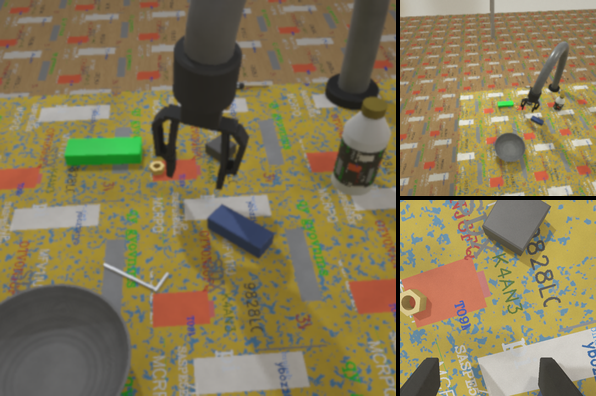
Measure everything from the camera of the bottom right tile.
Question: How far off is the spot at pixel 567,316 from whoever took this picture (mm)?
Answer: 122 mm

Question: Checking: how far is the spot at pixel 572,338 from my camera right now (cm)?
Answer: 12 cm

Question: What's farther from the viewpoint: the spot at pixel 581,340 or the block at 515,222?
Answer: The spot at pixel 581,340

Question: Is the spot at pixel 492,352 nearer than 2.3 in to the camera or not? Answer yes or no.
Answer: No

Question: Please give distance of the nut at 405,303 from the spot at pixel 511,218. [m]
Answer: 0.11 m

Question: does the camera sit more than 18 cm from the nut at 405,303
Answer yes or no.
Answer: No

